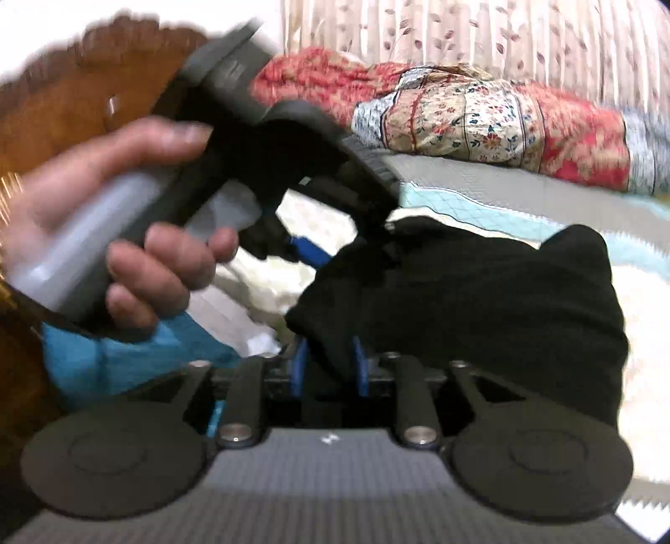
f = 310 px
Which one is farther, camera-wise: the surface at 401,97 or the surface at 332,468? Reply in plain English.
Measured from the camera, the farther of the surface at 401,97 and the surface at 332,468 is the surface at 401,97.

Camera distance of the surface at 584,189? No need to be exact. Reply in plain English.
The depth at the surface at 584,189 is 47 cm.

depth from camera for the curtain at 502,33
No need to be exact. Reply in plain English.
In this image, the depth of the curtain at 502,33 is roughly 82 cm.

